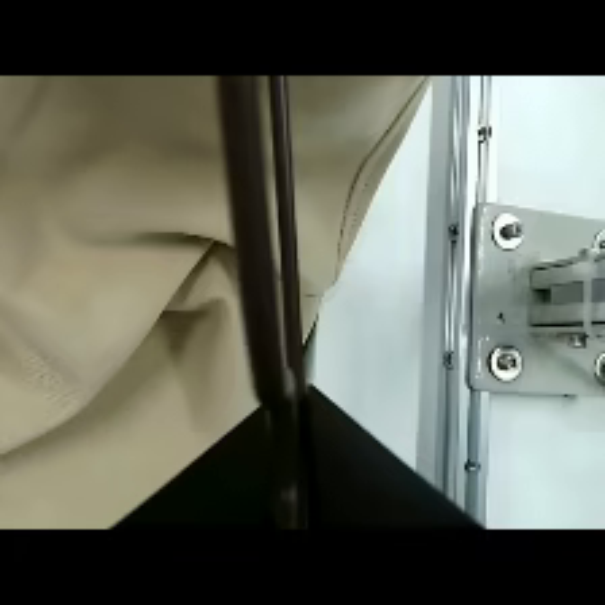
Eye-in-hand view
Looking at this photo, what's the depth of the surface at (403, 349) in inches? 13.3 inches
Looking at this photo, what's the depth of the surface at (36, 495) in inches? 10.9 inches
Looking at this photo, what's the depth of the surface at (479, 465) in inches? 13.3 inches
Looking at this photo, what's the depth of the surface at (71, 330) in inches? 10.2 inches
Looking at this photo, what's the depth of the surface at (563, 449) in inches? 14.5 inches
